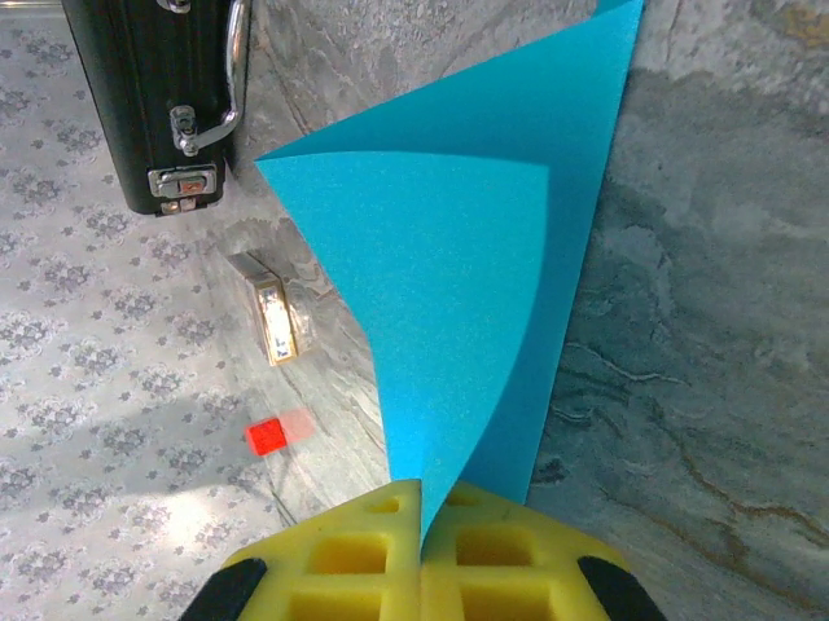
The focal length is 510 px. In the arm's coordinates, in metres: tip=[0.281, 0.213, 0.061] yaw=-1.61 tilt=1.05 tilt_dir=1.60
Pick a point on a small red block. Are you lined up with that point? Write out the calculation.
Small red block: pixel (266, 436)
Going straight down, the gripper lands at: (600, 416)
Gap right in the image ≈ -0.348 m
Gap up in the image ≈ -0.268 m
Image right, in the arm's axes = (cos(yaw), sin(yaw)) = (cos(-1.61), sin(-1.61)) = (-0.039, -0.999)
Image up, in the arm's axes = (-sin(yaw), cos(yaw)) = (0.999, -0.039)
Move = gap right × image right + gap up × image up = -0.348 × (-0.039, -0.999) + (-0.268) × (0.999, -0.039) = (-0.254, 0.358) m
Target = tip + move = (0.281, 0.213) + (-0.254, 0.358) = (0.027, 0.571) m
Distance to move = √((-0.254)² + 0.358²) = 0.439 m
Lined up (within 0.02 m)? 0.439 ≥ 0.02, so no
